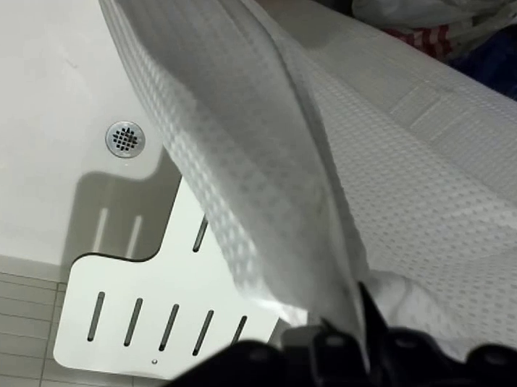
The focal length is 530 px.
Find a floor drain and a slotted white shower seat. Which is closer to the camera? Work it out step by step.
Floor drain: pixel (123, 136), depth ≈ 154.8 cm
Slotted white shower seat: pixel (155, 312), depth ≈ 128.8 cm
Comparison: 128.8 < 154.8
Closer to the camera: slotted white shower seat
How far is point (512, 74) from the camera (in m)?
1.420
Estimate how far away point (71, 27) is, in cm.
136.5
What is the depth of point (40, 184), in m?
1.573
